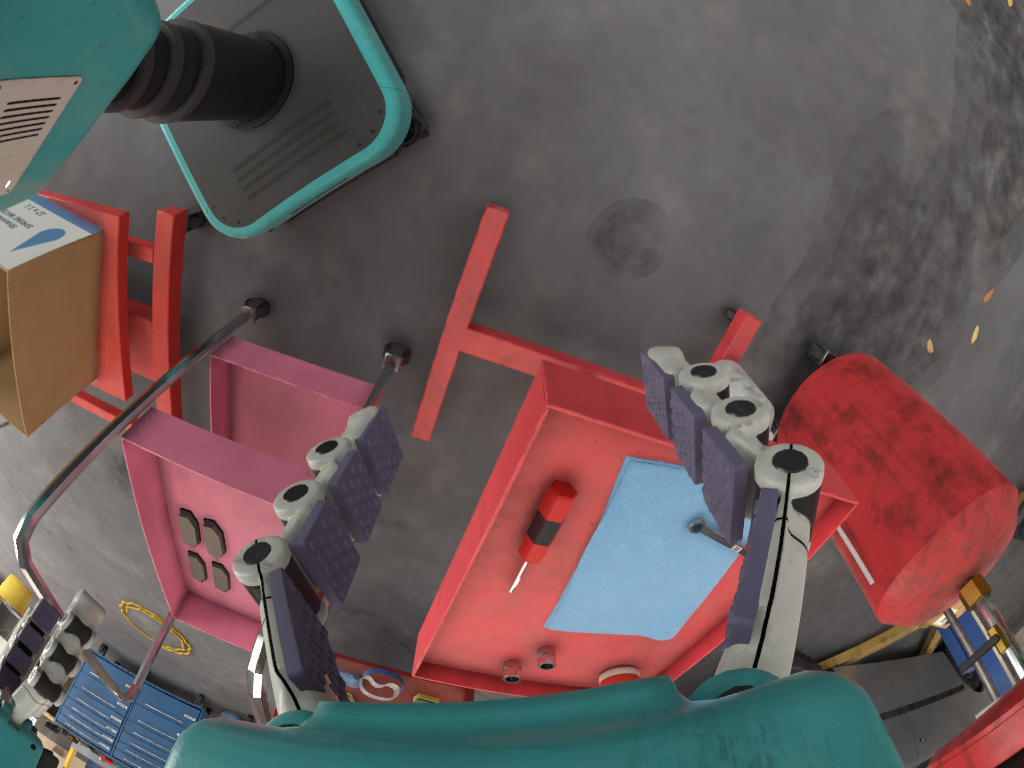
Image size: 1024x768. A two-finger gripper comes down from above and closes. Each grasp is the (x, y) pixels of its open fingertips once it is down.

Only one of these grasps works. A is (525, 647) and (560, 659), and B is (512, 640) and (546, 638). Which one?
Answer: A

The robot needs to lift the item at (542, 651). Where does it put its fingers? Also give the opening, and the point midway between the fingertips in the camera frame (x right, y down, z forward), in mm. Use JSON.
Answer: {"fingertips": [[529, 652], [563, 651]], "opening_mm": 48, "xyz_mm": [49, 382, 589]}

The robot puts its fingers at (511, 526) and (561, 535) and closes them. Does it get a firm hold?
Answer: Yes

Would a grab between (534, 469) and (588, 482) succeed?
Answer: No

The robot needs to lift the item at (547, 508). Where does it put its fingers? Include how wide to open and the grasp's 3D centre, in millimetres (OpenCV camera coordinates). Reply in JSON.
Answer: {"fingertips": [[521, 514], [564, 523]], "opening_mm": 46, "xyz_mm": [32, 135, 452]}

